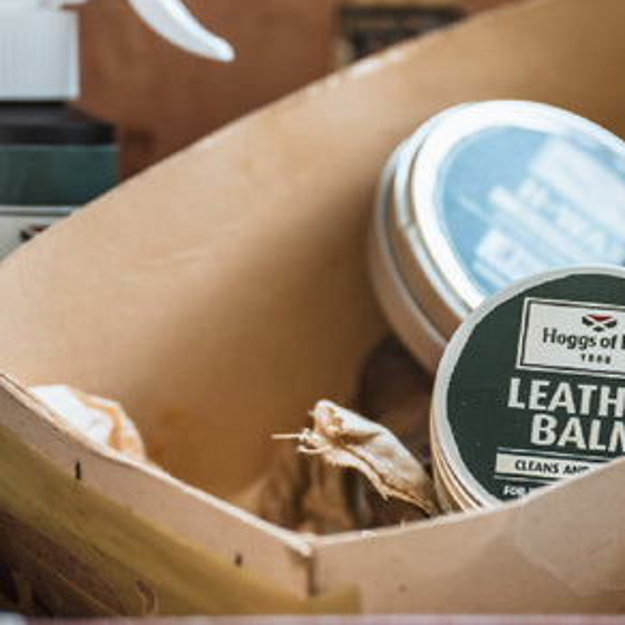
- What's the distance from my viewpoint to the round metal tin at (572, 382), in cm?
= 53.7
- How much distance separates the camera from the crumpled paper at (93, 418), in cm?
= 58.5
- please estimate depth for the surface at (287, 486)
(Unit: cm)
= 63.0
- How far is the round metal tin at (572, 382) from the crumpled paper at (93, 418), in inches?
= 5.7
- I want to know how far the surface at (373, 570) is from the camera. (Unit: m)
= 0.457
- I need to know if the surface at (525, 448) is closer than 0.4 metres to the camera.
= No.
